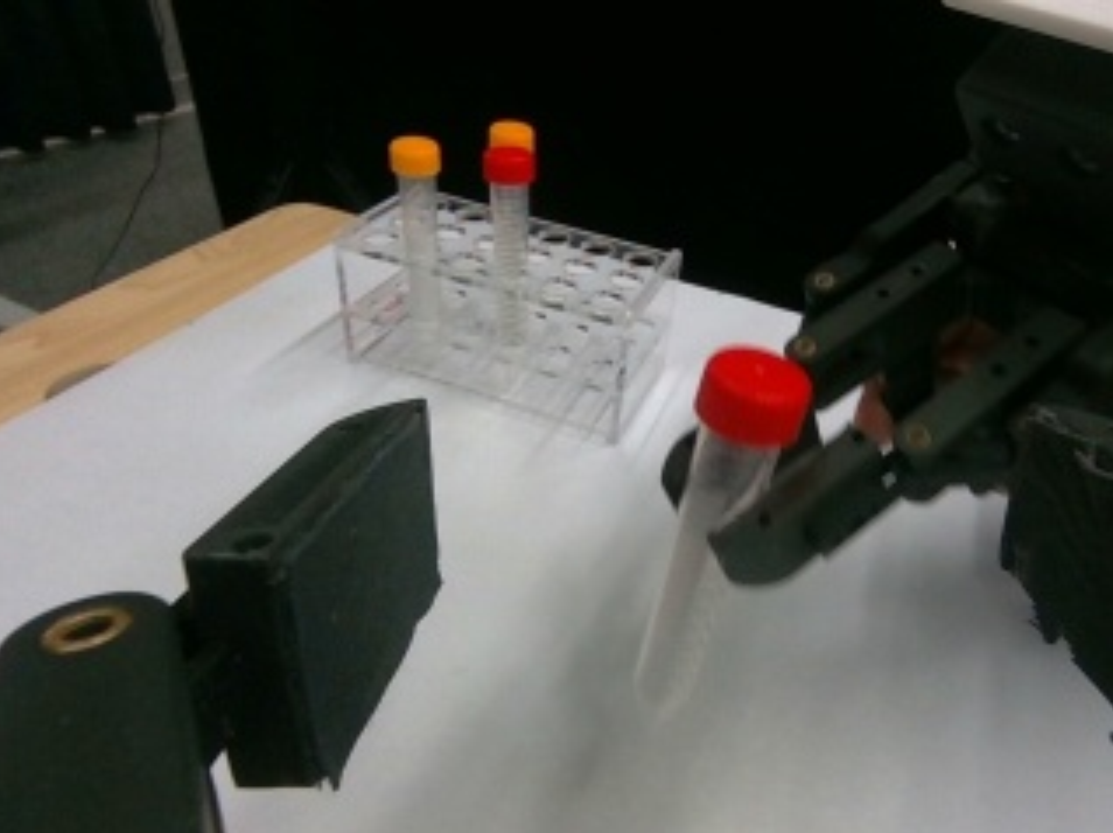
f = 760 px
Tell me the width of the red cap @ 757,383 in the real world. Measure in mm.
Around 20 millimeters

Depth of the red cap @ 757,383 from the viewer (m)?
Around 0.144 meters

